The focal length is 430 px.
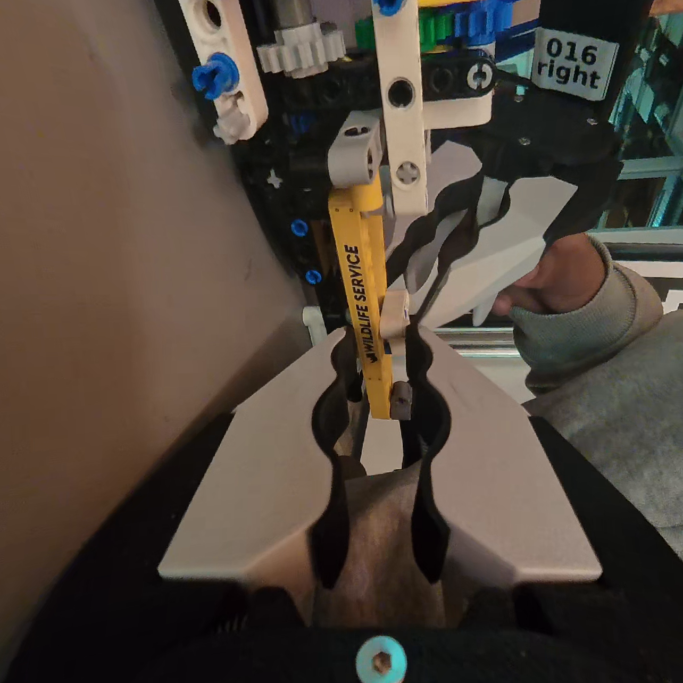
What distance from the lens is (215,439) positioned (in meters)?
0.09

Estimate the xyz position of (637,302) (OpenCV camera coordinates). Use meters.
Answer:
(0.194, -0.024, 0.261)

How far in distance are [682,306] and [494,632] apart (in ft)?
2.36

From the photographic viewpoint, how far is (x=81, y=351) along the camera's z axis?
2.85 inches

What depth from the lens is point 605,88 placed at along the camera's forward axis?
205 mm

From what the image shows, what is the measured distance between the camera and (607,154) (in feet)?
0.64

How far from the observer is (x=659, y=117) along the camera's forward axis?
4265mm

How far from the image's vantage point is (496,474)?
0.07 m

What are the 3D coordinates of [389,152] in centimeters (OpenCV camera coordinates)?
(1.2, -4.2, 10.0)

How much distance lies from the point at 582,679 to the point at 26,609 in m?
0.07

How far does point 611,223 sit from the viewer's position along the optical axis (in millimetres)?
4139

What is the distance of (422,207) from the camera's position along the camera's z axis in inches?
4.28

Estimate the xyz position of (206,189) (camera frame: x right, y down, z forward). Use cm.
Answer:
(-3.0, -3.4, 10.5)

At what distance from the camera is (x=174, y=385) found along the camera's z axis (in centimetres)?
9.2

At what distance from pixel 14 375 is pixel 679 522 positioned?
0.24 metres

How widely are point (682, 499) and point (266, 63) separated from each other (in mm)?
236
